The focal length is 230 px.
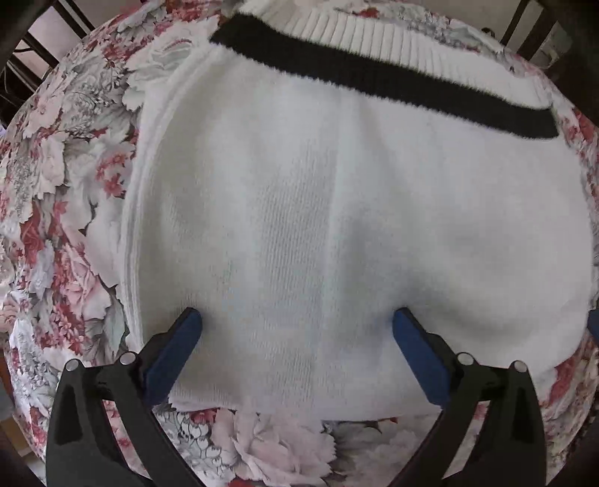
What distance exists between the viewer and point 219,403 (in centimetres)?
10.1

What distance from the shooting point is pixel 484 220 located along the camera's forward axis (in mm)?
102

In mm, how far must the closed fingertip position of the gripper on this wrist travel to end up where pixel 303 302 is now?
30

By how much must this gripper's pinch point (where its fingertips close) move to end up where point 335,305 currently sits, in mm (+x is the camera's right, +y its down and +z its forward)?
(18, -8, -28)

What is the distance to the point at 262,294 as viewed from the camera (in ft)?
0.334

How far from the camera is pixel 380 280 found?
102mm

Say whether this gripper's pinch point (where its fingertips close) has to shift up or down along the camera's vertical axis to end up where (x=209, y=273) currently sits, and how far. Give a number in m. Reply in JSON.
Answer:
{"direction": "up", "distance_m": 0.022}

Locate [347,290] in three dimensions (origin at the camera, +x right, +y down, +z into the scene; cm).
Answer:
(2.3, 2.0, 10.2)

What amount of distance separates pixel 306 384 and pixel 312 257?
6.8 centimetres

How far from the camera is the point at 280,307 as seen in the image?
0.336 feet

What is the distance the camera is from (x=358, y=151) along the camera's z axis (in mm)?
98

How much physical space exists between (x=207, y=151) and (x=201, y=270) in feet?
0.188

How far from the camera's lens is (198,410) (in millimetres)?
99

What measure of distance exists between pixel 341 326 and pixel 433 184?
86 millimetres

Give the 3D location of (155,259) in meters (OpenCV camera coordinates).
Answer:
(-0.067, 0.006, 0.094)

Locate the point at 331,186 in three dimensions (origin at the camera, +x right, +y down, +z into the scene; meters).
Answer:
(0.015, -0.027, 0.099)

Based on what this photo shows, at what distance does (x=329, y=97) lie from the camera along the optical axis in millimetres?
99

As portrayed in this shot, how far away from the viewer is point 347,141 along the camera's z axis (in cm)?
9.8

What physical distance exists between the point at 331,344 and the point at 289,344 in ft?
0.067

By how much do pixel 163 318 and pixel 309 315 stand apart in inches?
2.78

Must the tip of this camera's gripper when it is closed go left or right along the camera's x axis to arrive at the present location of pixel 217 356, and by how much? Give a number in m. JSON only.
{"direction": "left", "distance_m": 0.039}

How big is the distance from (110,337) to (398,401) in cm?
16.6
